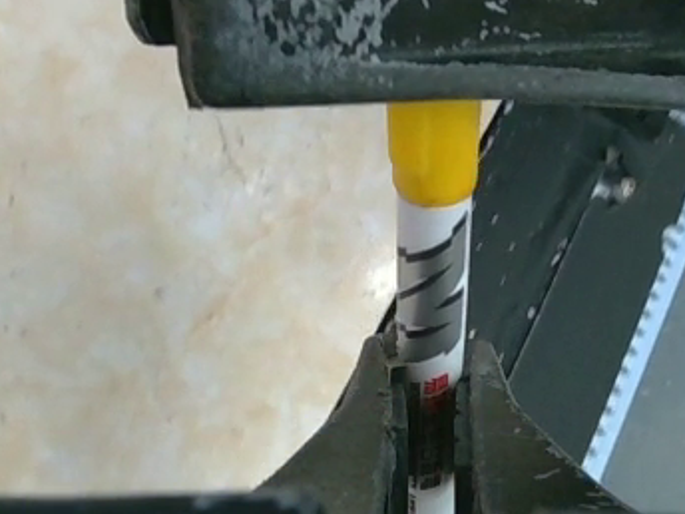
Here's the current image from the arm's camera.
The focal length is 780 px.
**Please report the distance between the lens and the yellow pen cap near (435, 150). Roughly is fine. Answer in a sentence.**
In this image, the depth of the yellow pen cap near (435, 150) is roughly 10 cm.

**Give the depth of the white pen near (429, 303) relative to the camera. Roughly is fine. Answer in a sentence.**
The camera sees the white pen near (429, 303) at a depth of 11 cm.

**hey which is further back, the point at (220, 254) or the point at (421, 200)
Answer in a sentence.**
Between the point at (220, 254) and the point at (421, 200), the more distant from the lens is the point at (220, 254).

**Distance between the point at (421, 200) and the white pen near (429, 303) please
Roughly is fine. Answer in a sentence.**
In the real scene, the point at (421, 200) and the white pen near (429, 303) are separated by 2 cm, point to point.

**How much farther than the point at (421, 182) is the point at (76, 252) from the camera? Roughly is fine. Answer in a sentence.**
Behind the point at (421, 182), at a greater camera distance, sits the point at (76, 252), by 21 cm.

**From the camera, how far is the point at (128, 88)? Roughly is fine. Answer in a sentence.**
Looking through the camera, the point at (128, 88) is about 33 cm away.

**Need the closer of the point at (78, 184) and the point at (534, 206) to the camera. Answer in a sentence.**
Looking at the point at (78, 184) and the point at (534, 206), what sits nearer the lens is the point at (78, 184).

